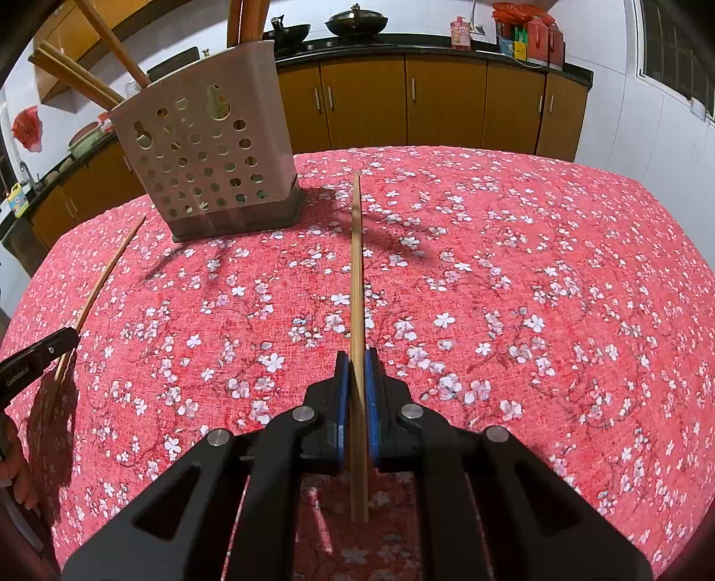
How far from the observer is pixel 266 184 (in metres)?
0.184

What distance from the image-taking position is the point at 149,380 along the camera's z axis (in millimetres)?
129

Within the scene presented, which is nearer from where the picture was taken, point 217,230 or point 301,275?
point 301,275

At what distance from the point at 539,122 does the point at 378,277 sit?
1650 millimetres

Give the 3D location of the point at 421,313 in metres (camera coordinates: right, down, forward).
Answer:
(0.035, 0.013, 0.147)

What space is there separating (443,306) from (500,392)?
5.7 centimetres

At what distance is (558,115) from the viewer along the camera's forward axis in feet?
3.348

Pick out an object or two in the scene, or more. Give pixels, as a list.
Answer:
- window wall [670,53]

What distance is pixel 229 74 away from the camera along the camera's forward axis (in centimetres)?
11.2

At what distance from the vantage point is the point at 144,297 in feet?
0.576

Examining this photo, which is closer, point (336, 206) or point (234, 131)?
point (234, 131)

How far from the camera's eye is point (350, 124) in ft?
3.727

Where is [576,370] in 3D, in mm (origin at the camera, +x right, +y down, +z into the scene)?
(120, 44, 110)

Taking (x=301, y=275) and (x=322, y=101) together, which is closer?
(x=301, y=275)

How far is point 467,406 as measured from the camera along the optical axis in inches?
4.36

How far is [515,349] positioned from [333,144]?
1.327 metres

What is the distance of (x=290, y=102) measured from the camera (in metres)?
1.016

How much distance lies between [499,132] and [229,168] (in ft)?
4.964
